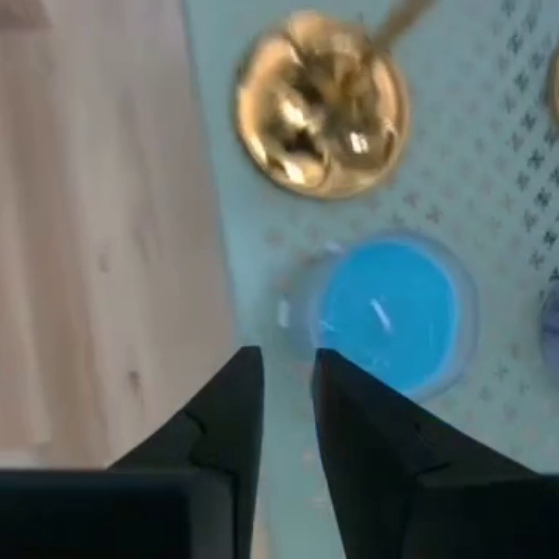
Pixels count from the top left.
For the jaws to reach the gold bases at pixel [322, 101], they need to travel 2 cm to the right, 5 cm up and 9 cm forward.
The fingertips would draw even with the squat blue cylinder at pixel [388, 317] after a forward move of 4 cm.
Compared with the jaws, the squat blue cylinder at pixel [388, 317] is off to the right.
